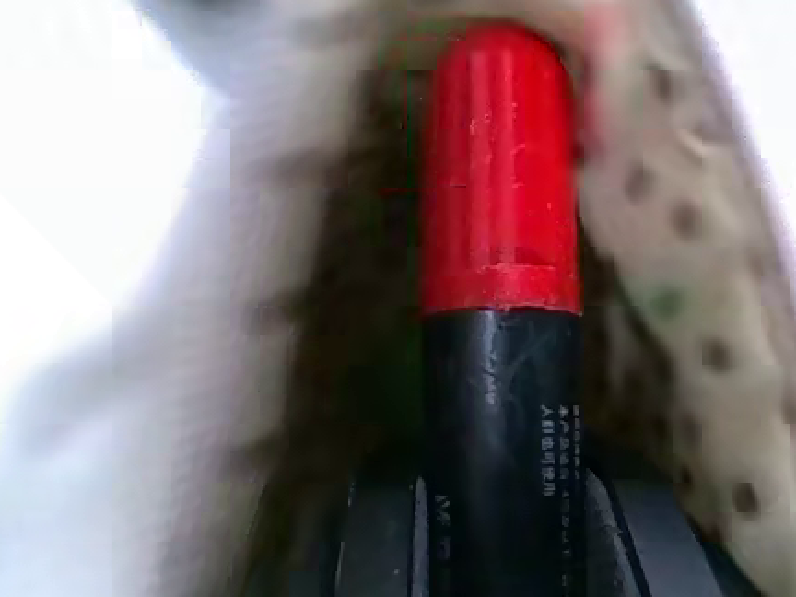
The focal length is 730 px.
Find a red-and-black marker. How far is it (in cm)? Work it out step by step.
Pixel: (500, 284)
Edges: (427, 431), (578, 429)
Size in pixels = sqrt((578 - 427)**2 + (431 - 429)**2) = 151 px
Physical size ~ 1.7 cm
Depth = focal length * physical size / size in pixels = 730 * 1.7 / 151 = 8.2 cm
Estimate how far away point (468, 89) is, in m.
0.080
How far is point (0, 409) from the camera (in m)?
0.137
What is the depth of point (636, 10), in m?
0.078
